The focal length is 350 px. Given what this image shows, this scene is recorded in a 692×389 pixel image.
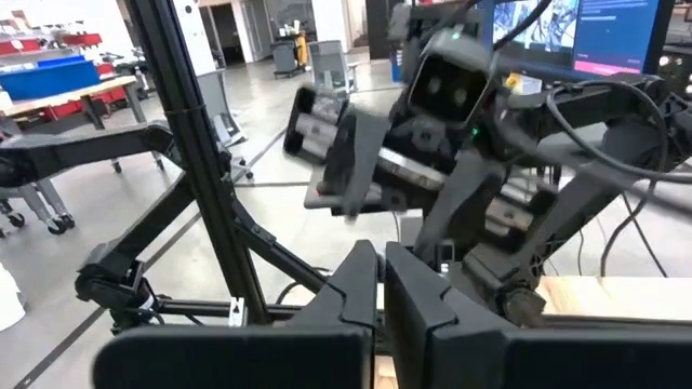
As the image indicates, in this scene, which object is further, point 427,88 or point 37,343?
point 37,343

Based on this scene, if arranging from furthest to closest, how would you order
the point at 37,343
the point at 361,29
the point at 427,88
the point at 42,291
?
the point at 361,29, the point at 42,291, the point at 37,343, the point at 427,88

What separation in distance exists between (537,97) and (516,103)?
0.035 m

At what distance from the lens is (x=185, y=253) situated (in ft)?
7.734

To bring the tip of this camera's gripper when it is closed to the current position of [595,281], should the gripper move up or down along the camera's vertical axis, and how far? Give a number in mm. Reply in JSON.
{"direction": "down", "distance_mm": 123}

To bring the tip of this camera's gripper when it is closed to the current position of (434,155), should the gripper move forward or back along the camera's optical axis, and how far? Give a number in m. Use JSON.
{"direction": "forward", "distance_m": 0.129}

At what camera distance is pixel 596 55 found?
0.617 metres

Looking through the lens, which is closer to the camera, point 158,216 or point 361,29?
point 158,216

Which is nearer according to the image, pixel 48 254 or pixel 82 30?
pixel 48 254

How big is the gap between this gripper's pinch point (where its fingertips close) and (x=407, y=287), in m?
0.035

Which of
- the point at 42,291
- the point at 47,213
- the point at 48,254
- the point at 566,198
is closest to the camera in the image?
the point at 566,198

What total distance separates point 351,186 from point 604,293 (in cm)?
57.4

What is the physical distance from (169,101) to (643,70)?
0.667 meters

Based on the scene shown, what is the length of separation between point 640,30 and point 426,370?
68.3 cm

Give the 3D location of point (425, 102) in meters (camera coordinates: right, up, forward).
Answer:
(0.053, 0.063, 0.235)

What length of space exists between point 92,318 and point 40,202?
1437 mm

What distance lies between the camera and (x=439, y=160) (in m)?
0.238

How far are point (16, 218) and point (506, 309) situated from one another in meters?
3.860

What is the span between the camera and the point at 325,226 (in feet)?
7.877

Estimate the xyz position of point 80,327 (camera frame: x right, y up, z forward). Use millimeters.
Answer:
(-1410, -695, 1843)

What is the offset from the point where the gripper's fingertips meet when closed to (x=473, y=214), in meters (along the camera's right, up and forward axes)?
(0.070, 0.007, 0.115)

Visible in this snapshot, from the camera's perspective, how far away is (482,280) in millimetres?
428

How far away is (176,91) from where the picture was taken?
370mm

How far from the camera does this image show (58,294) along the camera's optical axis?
2.112 metres

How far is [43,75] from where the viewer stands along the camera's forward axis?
8.834 feet

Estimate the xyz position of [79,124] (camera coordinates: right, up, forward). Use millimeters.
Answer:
(-2744, 740, 3573)

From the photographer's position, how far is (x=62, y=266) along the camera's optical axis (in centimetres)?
237.1
